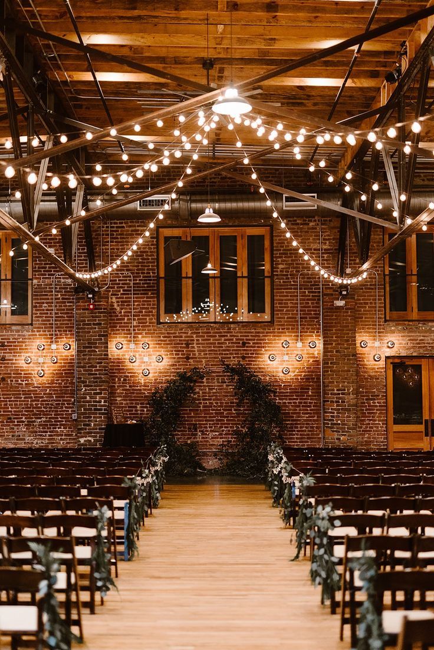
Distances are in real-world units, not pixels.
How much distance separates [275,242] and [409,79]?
6.31 m

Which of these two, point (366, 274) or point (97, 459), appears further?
point (366, 274)

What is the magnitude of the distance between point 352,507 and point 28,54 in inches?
288

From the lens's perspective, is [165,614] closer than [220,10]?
Yes

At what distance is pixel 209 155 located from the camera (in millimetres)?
13820

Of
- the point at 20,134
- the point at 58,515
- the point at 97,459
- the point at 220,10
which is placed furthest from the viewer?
the point at 20,134

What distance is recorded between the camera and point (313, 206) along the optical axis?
13.6 meters

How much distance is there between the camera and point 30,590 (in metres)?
3.87

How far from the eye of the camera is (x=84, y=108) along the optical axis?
37.8ft

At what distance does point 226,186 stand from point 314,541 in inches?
386

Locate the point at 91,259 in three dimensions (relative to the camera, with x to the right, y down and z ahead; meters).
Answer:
(-2.78, -1.45, 14.12)

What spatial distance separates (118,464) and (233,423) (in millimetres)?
4968

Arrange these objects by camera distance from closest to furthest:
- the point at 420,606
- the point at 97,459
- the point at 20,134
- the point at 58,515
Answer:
the point at 420,606 < the point at 58,515 < the point at 97,459 < the point at 20,134

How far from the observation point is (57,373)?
1449cm

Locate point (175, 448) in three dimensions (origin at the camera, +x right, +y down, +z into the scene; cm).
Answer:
(-89, 264, 1370)

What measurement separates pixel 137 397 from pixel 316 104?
24.0ft

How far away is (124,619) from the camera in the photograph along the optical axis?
202 inches

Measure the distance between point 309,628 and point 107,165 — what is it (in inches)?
433

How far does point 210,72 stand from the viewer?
9.89 meters

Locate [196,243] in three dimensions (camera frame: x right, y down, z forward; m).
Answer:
(-0.47, -1.88, 14.66)

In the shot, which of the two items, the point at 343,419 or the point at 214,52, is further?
the point at 343,419

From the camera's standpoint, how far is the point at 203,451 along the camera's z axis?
14195 millimetres

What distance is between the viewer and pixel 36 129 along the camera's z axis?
12.4 meters
